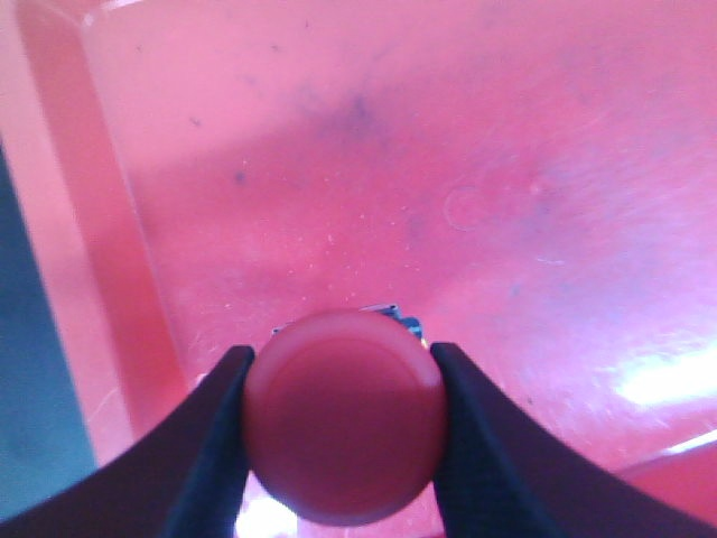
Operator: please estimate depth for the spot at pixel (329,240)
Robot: Depth: 0.211 m.
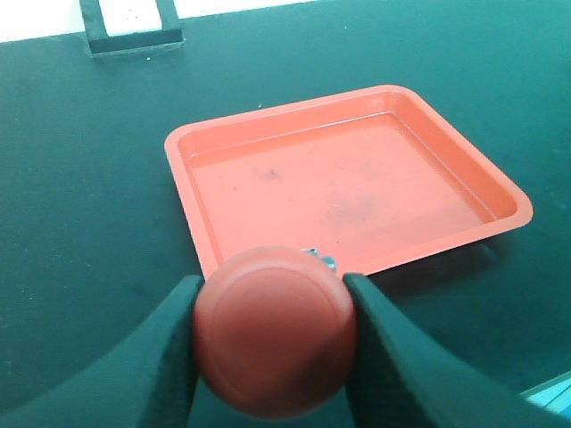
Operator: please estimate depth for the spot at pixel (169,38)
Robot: Depth: 0.735 m.
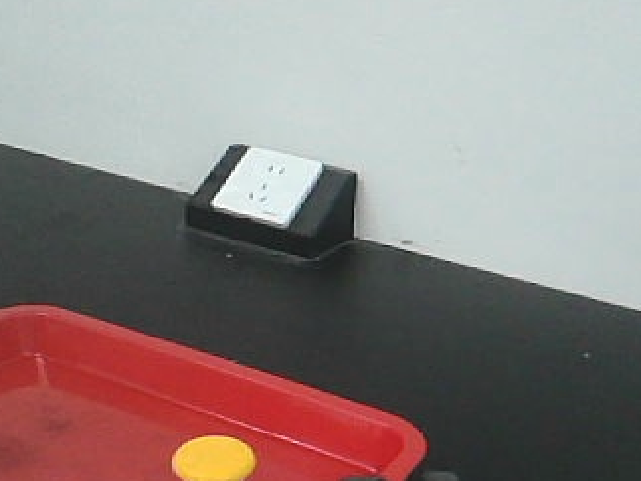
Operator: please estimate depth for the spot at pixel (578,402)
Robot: Depth: 0.708 m.
